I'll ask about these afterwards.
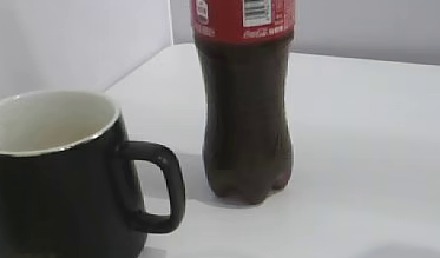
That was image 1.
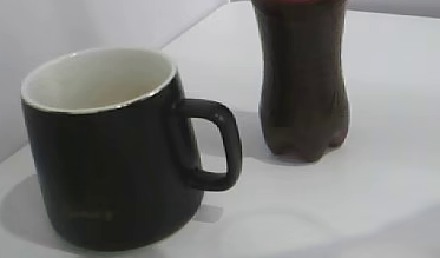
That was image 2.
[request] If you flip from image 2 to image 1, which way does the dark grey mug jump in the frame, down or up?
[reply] down
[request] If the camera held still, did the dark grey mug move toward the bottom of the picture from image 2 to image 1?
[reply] yes
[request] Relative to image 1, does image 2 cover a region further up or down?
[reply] down
